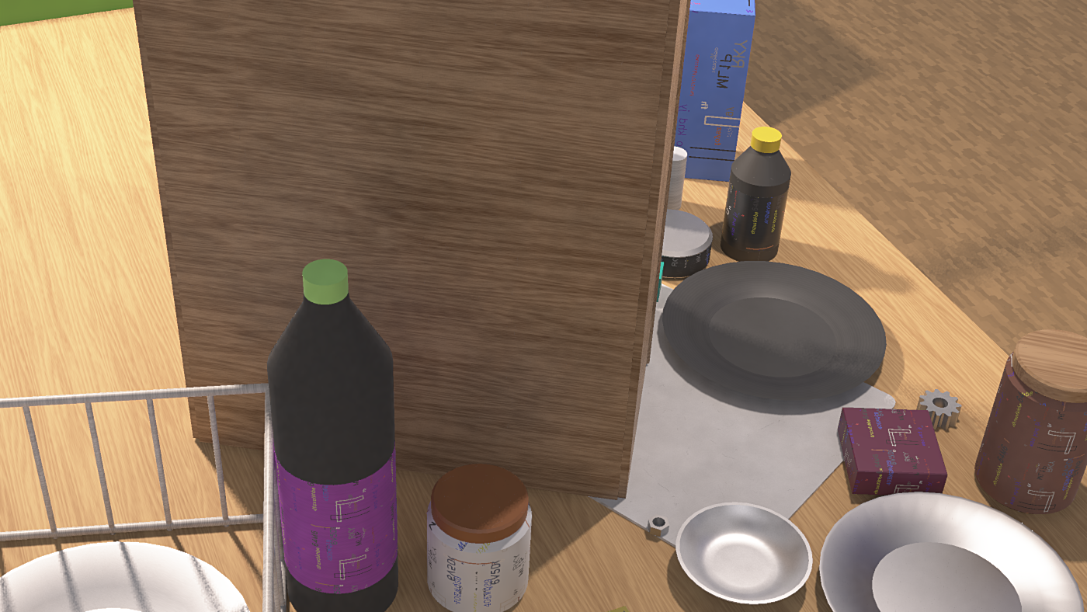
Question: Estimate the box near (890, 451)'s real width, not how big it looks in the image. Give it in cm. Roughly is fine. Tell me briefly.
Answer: Around 8 cm, I'd say.

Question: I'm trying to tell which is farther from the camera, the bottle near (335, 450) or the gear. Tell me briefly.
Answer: The gear, I'd say.

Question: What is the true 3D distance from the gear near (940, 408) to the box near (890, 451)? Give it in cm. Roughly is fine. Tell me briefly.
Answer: Somewhere around 10 cm.

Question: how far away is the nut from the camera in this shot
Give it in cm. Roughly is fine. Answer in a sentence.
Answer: The camera is 124 cm from the nut.

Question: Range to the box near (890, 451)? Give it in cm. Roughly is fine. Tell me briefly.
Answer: 128 cm from the camera.

